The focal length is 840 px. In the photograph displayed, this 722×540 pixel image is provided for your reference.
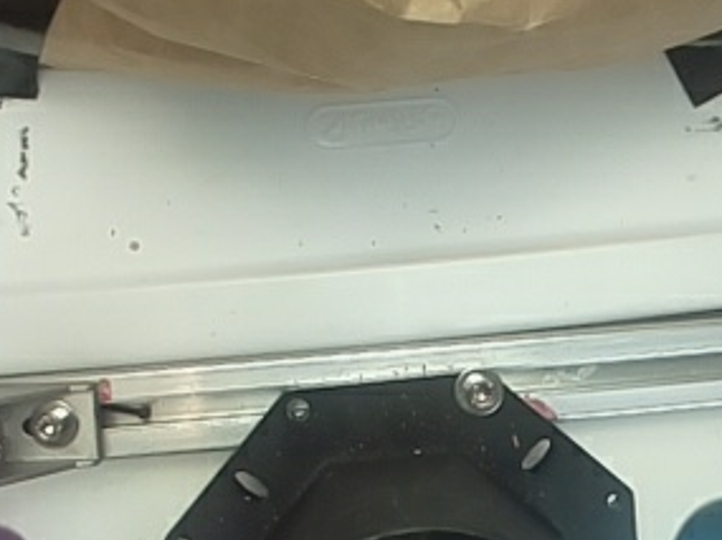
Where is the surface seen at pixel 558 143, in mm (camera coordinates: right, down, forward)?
(69, -44, 294)

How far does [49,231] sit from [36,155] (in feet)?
0.09

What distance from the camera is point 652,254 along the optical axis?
0.29 meters

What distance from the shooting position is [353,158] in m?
0.29

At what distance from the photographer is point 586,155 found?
29.5 centimetres

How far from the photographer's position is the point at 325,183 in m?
0.29

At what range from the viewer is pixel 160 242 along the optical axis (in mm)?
282

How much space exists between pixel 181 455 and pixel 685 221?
192mm

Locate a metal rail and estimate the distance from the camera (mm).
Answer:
(573,389), 288 mm

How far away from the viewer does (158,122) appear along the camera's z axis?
0.28 m

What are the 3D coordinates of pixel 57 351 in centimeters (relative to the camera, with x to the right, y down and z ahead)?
(-10.2, 2.7, 27.8)

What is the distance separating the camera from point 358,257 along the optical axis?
0.940ft

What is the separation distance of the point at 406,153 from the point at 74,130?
114 mm

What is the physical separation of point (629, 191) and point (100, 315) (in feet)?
0.61

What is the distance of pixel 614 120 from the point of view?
0.972ft
